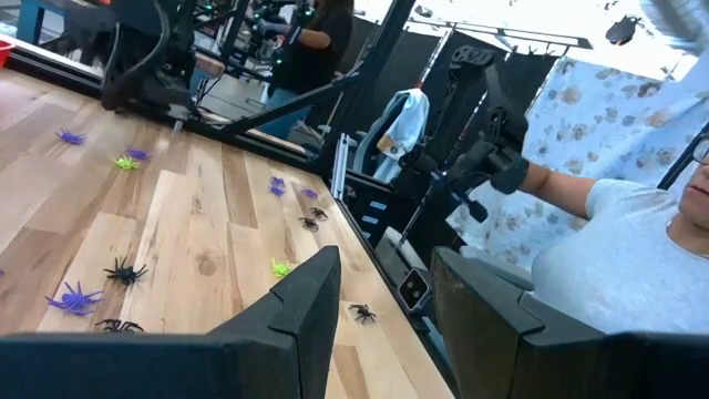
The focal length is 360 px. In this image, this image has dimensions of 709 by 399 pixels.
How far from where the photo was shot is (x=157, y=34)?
458 millimetres

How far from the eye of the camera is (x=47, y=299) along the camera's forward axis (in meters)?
0.26

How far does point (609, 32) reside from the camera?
217.3cm

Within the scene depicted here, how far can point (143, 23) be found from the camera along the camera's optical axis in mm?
441

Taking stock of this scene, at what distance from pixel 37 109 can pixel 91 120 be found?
6.2 cm

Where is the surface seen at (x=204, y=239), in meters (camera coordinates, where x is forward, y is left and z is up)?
(0.414, 0.176, -0.043)

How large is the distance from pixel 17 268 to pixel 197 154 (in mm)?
366

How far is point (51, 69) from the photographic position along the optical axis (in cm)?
58.8

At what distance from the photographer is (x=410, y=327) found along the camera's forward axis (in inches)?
17.86

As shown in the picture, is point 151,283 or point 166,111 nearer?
point 151,283

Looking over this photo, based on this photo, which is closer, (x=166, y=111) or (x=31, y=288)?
(x=31, y=288)

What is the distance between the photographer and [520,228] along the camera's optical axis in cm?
229.8

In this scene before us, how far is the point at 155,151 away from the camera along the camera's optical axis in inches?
21.67

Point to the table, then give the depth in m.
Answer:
[205,238], 0.415 m

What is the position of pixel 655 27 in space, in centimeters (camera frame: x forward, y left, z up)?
(205.8, -172.8, 101.6)

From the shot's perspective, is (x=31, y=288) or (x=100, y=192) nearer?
(x=31, y=288)

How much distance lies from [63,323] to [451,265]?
29.0 cm

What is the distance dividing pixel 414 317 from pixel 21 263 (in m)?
0.40
